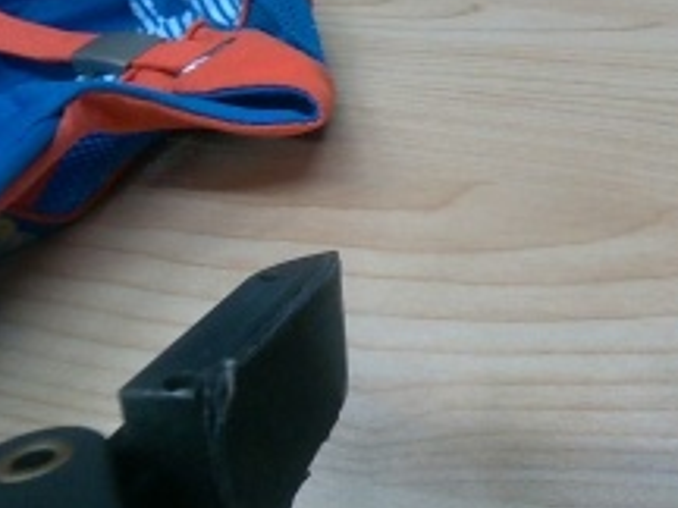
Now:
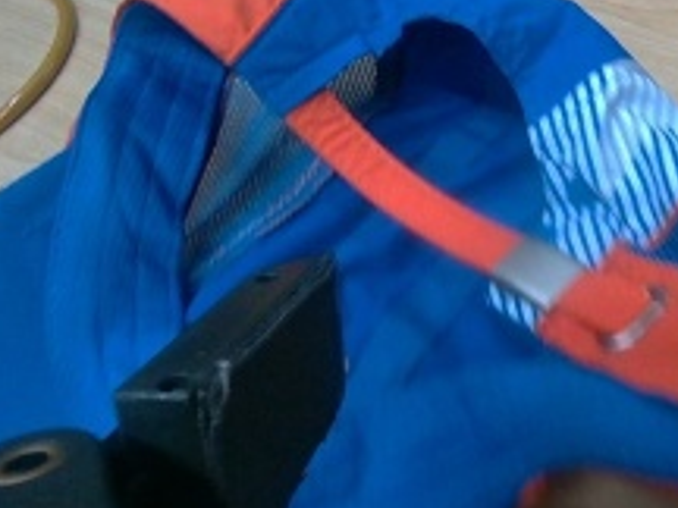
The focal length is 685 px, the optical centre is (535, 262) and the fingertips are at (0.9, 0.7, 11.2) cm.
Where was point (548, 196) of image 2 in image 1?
[136, 9]
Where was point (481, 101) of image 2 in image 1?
out of view
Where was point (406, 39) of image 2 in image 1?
out of view
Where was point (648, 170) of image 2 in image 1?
out of view
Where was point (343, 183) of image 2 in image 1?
out of view
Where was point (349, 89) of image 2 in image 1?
out of view
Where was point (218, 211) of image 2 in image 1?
out of view
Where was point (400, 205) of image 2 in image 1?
out of view
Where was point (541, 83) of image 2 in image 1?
out of view
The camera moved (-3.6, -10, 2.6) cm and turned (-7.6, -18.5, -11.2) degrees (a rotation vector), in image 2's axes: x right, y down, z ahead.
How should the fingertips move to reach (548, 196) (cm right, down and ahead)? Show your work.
Match in image 1: (136, 9)
Lens distortion: small
With the camera's turn undone = (136, 9) rotated by (7.6, 18.5, 11.2) degrees = (436, -114)
Shift in y = -114 - 196 = -310 px
Pixels from centre = -114 - 262 = -376 px
Depth = (focal length × move down - pixels from centre × move ahead) / shift = (685 × (-10) - (-376) × 2.6) / (-310) = (-6850 - (-977.6)) / (-310) = -5872.4 / (-310) = 18.9 cm
Right of the camera = (x - centre x) × depth / focal length = (548 - 535) × 18.9 / 685 = 0.4 cm
Down from the camera = (y - centre y) × depth / focal length = (196 - 262) × 18.9 / 685 = -1.8 cm
Offset = (right, down, depth) - fingertips = (0.4, -1.8, 18.9) - (0.9, 0.7, 11.2) = (-0.5, -2.5, 7.7) cm
Would the fingertips close on that exact spot? no
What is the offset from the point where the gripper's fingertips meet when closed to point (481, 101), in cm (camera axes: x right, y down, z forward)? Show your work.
Match in image 1: out of view, so can't triangulate
Depth ≈ 23.0 cm
Right of the camera = (x - centre x) × depth / focal length = (481 - 535) × 23.0 / 685 = -1.8 cm
Down from the camera = (y - centre y) × depth / focal length = (101 - 262) × 23.0 / 685 = -5.4 cm
Offset = (right, down, depth) - fingertips = (-1.8, -5.4, 23.0) - (0.9, 0.7, 11.2) = (-2.7, -6.1, 11.8) cm
Would the fingertips close on that exact spot? no
